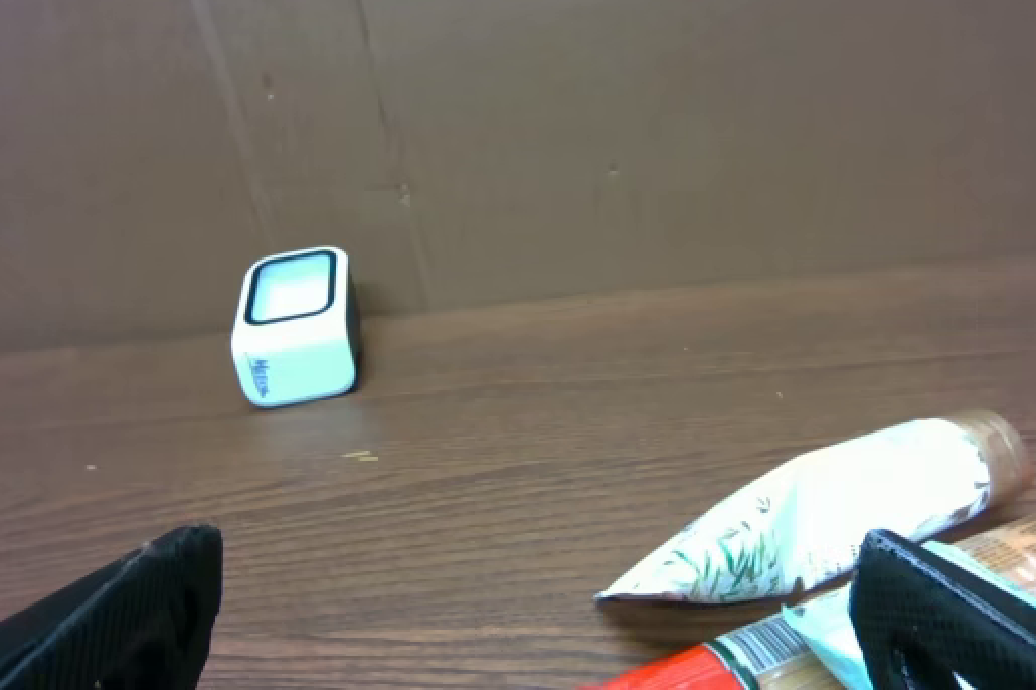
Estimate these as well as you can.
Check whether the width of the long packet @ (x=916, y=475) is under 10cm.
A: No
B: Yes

B

